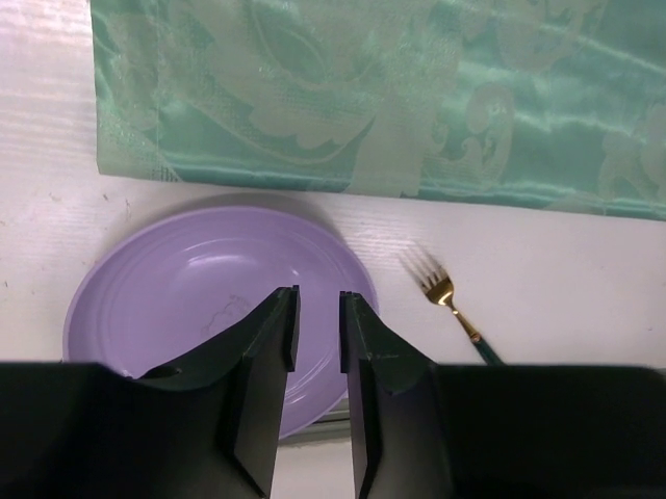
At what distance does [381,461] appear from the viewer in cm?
6.3

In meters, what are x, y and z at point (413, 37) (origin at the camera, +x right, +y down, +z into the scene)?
(0.046, -0.122, 0.230)

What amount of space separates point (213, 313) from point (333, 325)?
88 millimetres

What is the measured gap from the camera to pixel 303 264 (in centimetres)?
27.8

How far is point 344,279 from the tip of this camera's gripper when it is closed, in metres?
0.138

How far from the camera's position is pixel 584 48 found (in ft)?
0.855

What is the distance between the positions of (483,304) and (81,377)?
1.152ft

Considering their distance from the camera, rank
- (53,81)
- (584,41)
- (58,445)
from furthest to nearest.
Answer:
(584,41), (53,81), (58,445)

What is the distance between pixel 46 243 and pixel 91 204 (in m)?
0.035

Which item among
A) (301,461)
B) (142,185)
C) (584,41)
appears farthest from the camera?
(301,461)

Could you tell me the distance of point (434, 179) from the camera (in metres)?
0.269

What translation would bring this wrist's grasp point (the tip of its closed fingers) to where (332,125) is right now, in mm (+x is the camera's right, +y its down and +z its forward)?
(6, -91, 88)

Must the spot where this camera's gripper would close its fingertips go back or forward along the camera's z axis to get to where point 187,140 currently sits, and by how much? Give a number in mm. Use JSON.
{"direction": "forward", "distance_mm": 68}

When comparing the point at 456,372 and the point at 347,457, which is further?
the point at 347,457

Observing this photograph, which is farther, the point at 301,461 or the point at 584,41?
the point at 301,461

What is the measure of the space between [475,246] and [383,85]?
0.148 meters

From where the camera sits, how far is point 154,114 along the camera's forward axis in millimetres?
208

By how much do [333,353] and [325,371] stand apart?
0.016 metres

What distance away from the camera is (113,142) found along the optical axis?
0.209m

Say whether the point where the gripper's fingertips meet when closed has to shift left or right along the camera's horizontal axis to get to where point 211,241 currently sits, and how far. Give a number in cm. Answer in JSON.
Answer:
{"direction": "left", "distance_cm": 6.8}

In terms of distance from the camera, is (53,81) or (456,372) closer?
(456,372)

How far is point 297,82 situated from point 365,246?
0.119 m

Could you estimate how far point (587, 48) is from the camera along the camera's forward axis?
10.29 inches

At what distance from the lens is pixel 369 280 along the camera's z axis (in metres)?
0.286

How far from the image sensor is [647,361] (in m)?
0.471

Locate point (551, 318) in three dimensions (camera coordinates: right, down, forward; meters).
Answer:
(0.207, 0.062, 0.385)

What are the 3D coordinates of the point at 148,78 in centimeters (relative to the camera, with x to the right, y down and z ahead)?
(-9.2, -8.7, 20.1)
